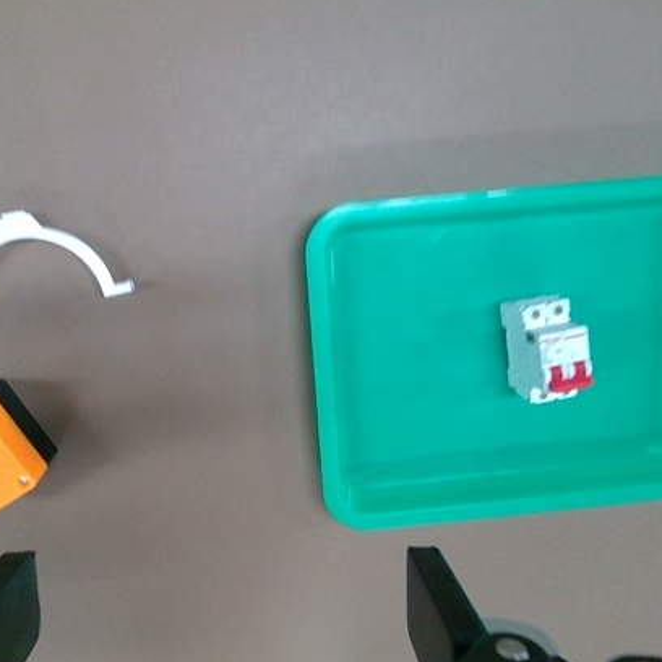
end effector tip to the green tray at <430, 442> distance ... 0.398 m
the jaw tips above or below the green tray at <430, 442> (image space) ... below
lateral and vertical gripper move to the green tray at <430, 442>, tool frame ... 0.155 m to the right and 0.076 m down
